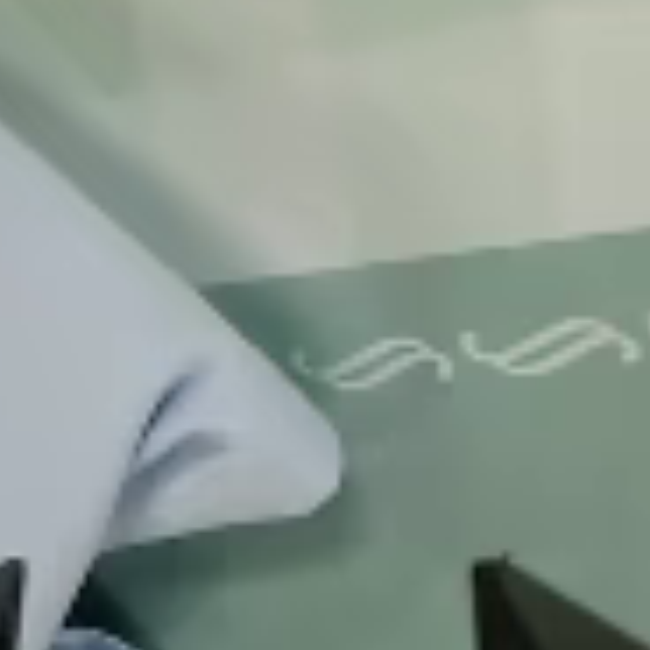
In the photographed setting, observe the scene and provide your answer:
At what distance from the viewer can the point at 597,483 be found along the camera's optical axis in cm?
30.1

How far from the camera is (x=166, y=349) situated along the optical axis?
0.31 meters

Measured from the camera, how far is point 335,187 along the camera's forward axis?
309mm

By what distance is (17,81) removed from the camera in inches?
13.10

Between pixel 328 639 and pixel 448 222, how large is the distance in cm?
9.3

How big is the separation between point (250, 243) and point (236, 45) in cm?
3.9

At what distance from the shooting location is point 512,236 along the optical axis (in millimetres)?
296

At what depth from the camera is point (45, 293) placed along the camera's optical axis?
333 mm

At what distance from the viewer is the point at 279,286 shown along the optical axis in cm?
31.9

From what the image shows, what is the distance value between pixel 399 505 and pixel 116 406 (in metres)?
0.06

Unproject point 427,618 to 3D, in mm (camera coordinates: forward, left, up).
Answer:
(323, -20, -58)

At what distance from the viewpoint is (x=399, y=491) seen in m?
0.32

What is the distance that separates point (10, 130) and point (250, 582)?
107mm

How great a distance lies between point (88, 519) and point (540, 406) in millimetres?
97

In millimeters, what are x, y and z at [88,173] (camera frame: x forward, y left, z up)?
(331, 49, 31)

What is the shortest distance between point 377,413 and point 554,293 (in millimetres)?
44

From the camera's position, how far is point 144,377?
317 millimetres

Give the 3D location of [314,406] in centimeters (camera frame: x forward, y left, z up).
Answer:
(32.3, 0.2, -1.6)
